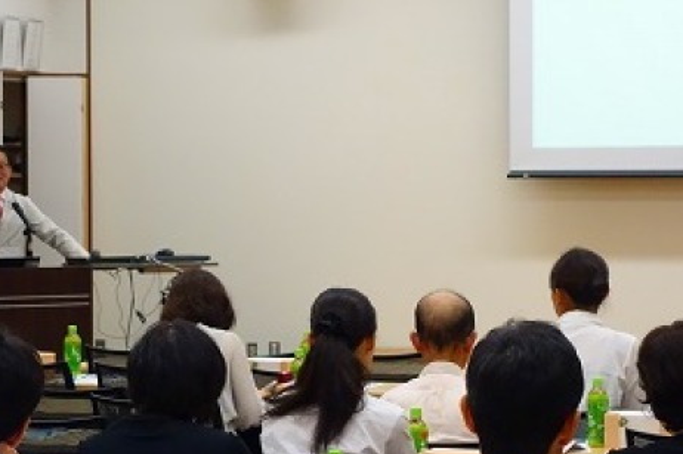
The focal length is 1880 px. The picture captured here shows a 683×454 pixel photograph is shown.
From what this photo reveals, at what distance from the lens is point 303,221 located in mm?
12827

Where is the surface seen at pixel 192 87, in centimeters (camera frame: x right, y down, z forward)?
(-103, -97, 1302)

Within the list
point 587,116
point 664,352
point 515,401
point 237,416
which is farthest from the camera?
point 587,116

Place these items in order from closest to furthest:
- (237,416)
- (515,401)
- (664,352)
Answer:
1. (515,401)
2. (664,352)
3. (237,416)

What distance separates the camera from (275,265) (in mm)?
12857

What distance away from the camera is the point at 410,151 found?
12657 mm

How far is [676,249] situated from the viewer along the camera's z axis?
1215 centimetres

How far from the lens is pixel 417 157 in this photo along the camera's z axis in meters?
12.6

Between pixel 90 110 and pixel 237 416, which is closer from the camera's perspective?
pixel 237 416

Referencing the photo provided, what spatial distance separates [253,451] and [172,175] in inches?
259

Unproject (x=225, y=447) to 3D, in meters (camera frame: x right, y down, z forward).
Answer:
(-0.27, 0.51, 4.34)

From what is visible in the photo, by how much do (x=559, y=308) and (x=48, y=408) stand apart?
2052 millimetres

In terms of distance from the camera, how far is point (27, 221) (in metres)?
11.3

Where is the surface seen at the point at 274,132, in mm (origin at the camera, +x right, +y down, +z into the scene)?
(-462, -649, 12877)

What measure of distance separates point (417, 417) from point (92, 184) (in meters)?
7.59

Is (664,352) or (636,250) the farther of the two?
(636,250)

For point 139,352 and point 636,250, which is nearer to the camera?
point 139,352

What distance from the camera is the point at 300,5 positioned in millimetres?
12799

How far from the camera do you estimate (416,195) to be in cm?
1265

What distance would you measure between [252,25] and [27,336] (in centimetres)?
315

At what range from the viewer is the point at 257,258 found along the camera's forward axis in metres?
12.9

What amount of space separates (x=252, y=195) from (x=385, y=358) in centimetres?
387

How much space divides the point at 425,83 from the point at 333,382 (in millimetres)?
7413
